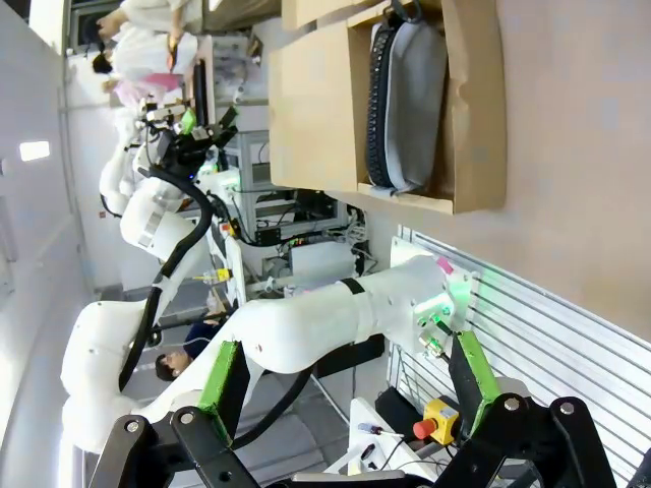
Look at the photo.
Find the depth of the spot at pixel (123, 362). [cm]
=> approximately 57 centimeters
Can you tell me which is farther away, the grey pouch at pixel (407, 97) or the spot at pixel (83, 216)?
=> the spot at pixel (83, 216)
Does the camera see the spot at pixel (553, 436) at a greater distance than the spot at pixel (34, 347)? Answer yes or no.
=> no
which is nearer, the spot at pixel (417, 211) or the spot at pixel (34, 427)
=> the spot at pixel (417, 211)
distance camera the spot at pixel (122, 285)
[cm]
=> approximately 454 centimeters
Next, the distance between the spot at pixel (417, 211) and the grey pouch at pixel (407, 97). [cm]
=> approximately 19 centimeters
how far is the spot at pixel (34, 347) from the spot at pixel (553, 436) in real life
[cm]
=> approximately 341 centimeters
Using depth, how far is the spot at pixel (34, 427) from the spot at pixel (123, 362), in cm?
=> approximately 248 centimeters
